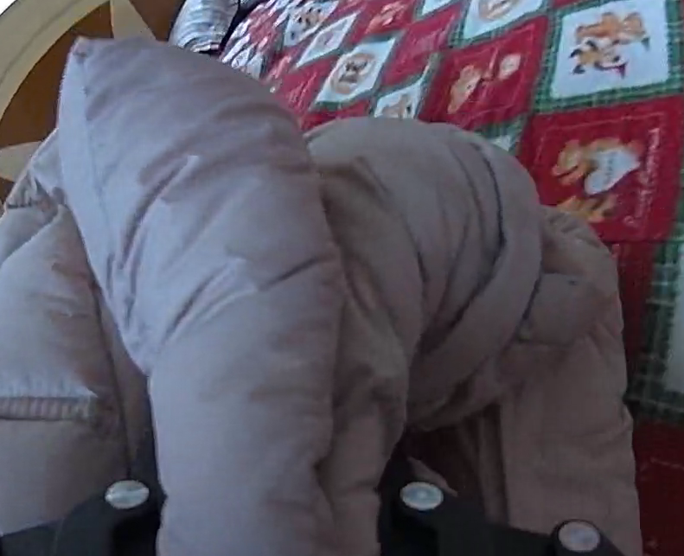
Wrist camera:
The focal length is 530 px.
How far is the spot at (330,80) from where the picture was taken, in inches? I'd estimate 21.1 in.
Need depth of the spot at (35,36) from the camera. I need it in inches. Its depth is about 46.8 in.
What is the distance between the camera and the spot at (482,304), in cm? Depth: 11.1 cm.
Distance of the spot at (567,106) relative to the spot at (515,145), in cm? About 3.8 cm, straight-line.
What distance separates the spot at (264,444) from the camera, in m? That's 0.070 m.
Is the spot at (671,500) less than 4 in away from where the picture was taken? no
